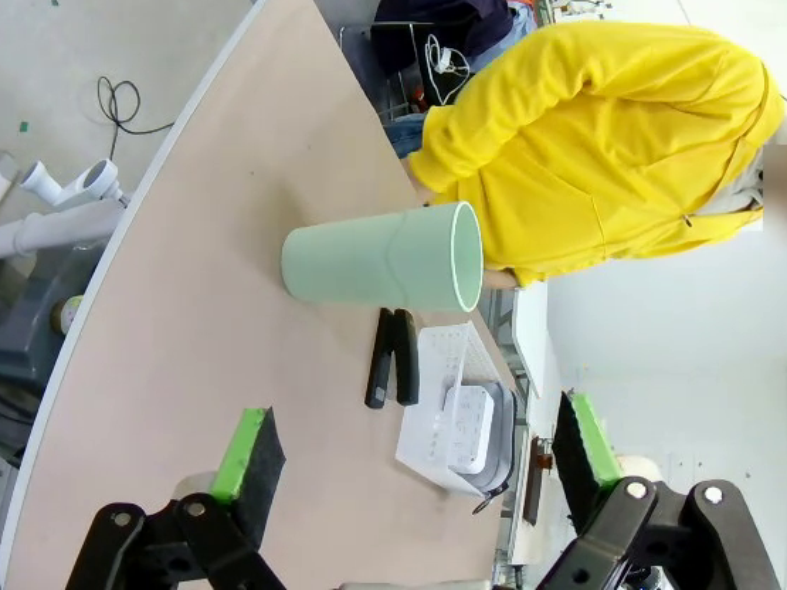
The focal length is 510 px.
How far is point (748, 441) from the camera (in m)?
2.952
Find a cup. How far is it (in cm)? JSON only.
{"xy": [379, 260], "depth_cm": 39.3}
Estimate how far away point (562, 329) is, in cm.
332.2
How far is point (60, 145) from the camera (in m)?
1.029
